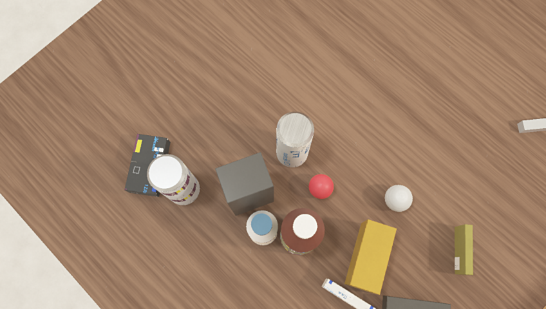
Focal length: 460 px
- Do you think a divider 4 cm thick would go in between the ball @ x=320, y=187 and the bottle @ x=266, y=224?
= Yes.
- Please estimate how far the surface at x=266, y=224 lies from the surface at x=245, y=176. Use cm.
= 8
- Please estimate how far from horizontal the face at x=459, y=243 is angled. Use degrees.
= 90
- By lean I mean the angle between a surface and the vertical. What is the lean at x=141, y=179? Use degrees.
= 90
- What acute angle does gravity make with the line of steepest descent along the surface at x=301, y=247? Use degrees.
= 27
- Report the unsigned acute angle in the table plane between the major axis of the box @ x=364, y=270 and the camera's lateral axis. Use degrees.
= 72
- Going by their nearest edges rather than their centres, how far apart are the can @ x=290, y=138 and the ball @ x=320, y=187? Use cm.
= 3
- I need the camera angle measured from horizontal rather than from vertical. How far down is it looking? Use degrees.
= 75
